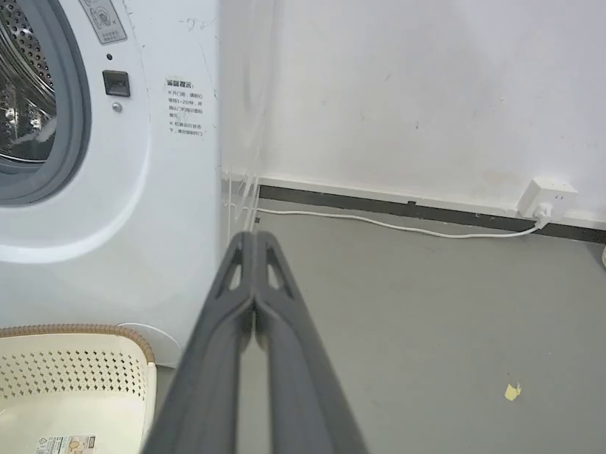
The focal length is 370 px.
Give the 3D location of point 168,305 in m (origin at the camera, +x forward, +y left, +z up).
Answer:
(0.458, 0.178, -0.104)

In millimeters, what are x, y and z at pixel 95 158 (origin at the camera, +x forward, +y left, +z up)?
(346, 216, 72)

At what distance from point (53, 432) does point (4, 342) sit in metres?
0.16

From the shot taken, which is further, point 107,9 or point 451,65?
point 451,65

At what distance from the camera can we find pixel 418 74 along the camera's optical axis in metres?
0.79

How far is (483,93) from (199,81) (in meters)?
0.73

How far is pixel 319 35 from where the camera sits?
0.74 m

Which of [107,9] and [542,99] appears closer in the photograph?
[107,9]

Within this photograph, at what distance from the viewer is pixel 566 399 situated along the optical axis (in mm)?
689

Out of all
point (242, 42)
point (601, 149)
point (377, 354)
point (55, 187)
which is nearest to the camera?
point (242, 42)

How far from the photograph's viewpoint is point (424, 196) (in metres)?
0.97

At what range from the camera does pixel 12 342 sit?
0.44 m

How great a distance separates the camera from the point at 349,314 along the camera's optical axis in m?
0.75

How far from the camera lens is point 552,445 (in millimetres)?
619

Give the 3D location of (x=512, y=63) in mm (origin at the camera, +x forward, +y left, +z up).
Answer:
(781, -418, 331)

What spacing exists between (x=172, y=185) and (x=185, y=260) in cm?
10.3

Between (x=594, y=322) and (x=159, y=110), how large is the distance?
96.1 cm

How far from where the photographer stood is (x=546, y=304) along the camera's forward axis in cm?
85.9

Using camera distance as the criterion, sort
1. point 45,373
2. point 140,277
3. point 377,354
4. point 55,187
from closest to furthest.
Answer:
point 55,187
point 140,277
point 45,373
point 377,354

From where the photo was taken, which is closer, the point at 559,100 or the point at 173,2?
the point at 173,2

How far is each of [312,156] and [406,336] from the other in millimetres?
456

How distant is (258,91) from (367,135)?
1.234ft

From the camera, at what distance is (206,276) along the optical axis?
419 mm
